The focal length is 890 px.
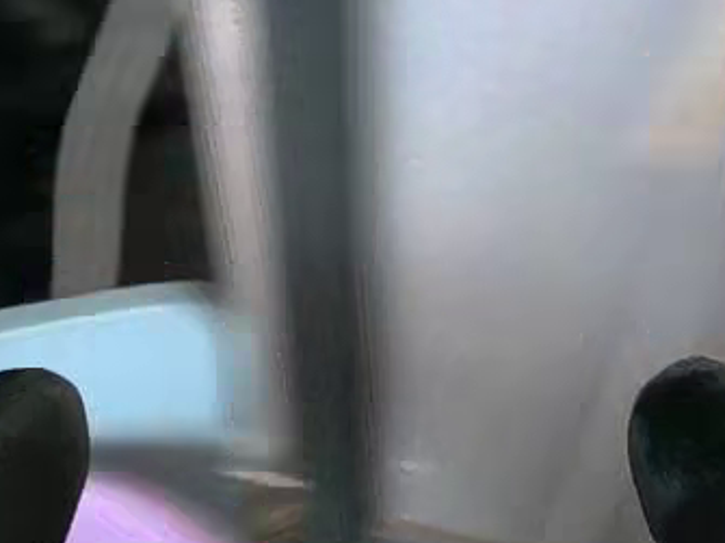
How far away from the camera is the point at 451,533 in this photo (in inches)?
31.89

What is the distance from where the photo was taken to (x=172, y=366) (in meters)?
0.445

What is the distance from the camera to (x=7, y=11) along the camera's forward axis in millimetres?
964

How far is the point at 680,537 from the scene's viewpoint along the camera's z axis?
9.1 centimetres

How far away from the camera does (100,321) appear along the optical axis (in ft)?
1.358
